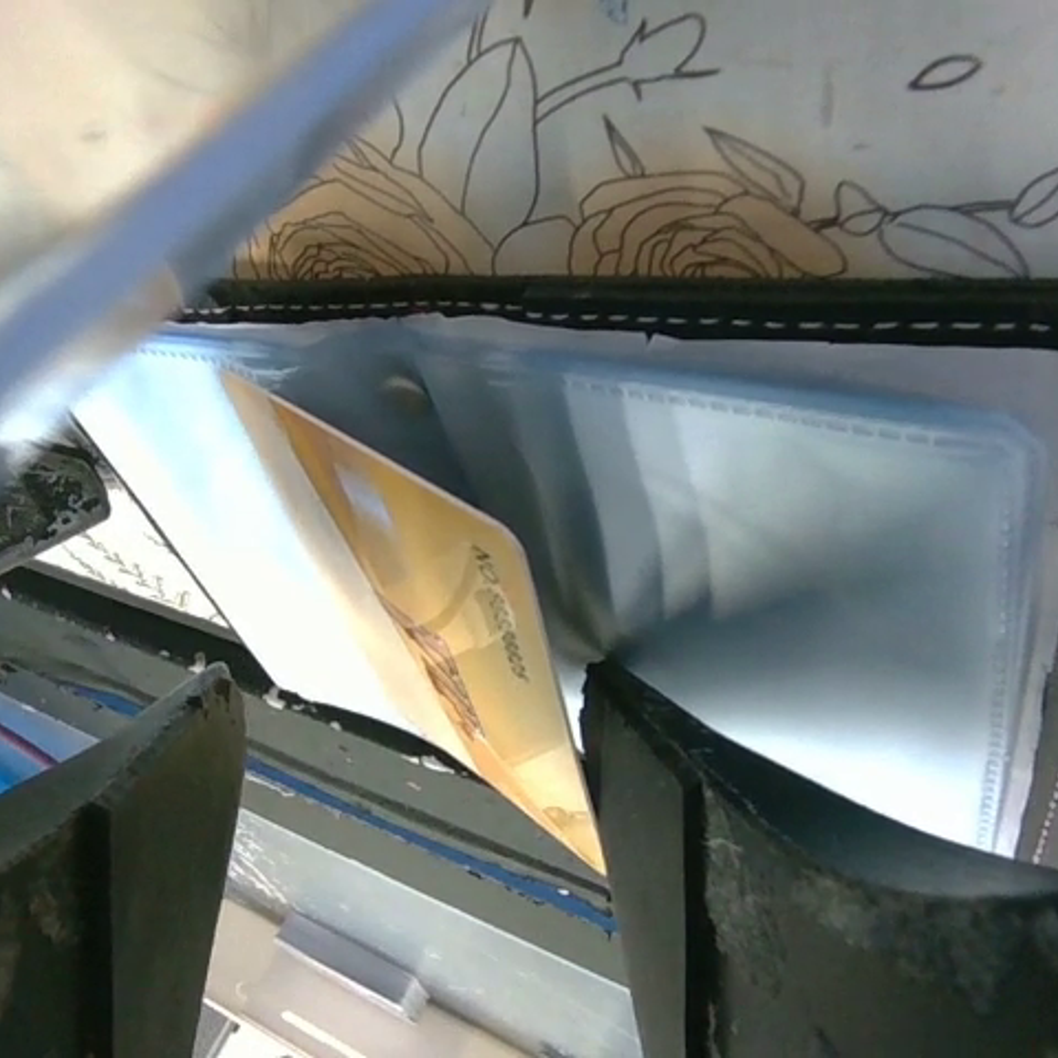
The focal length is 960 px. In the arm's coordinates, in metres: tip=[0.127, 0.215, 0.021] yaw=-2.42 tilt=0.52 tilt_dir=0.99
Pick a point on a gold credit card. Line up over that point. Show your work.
Gold credit card: pixel (441, 560)
Spot straight below the gripper: (423, 657)
Offset right in the picture ≈ 0.005 m
Offset up in the picture ≈ 0.037 m
Picture right, in the arm's axes = (cos(yaw), sin(yaw)) = (cos(-2.42), sin(-2.42)) = (-0.751, -0.661)
Picture up, in the arm's axes = (-sin(yaw), cos(yaw)) = (0.661, -0.751)
Move = offset right · picture right + offset up · picture up = 0.005 · (-0.751, -0.661) + 0.037 · (0.661, -0.751) = (0.021, -0.031) m
New position = tip + move = (0.127, 0.215) + (0.021, -0.031) = (0.148, 0.184) m
Length of the move = √(0.021² + (-0.031)²) = 0.037 m
Lined up to begin with (within 0.02 m)? 0.037 ≥ 0.02, so no
